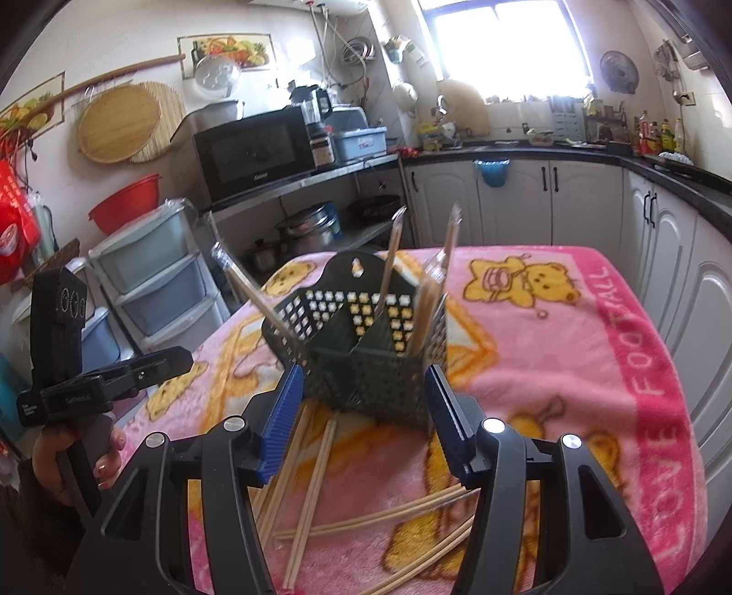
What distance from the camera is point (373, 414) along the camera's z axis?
27.9 centimetres

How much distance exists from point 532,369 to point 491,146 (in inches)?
66.07

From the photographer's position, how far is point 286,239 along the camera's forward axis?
1.129 m

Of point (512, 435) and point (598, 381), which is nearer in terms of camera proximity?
point (512, 435)

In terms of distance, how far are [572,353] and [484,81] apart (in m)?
2.042

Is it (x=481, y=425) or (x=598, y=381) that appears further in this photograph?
(x=598, y=381)

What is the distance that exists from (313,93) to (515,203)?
3.704 feet

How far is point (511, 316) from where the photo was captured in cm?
36.9

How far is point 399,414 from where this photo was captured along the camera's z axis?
0.839 ft

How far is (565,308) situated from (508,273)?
145 millimetres

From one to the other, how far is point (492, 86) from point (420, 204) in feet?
3.593

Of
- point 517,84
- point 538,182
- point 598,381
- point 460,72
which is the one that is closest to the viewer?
point 598,381

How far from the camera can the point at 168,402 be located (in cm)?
37.4

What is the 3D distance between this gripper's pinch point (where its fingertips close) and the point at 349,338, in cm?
17.9

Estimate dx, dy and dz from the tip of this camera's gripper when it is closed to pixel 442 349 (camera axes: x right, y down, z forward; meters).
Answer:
(0.071, 0.008, 0.119)

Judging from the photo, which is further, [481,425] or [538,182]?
[538,182]

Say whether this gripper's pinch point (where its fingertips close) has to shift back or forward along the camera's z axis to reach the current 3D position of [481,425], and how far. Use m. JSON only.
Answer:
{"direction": "back", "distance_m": 0.054}

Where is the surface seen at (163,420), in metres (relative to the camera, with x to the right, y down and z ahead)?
(-0.321, 0.192, 0.336)

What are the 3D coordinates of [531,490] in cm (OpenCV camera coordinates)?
(14.2, 16.0, 16.4)

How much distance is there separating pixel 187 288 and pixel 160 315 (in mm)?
128

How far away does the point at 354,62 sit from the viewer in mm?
1371

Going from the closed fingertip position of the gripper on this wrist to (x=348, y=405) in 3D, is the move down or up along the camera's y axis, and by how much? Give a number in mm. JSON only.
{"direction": "down", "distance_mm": 77}

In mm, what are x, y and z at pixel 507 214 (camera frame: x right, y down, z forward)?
(770, -464, 1310)

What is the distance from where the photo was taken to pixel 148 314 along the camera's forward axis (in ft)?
2.252

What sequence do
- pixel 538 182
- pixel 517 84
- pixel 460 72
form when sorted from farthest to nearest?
1. pixel 460 72
2. pixel 517 84
3. pixel 538 182

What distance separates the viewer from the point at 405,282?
10.11 inches

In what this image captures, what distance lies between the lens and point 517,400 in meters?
0.249
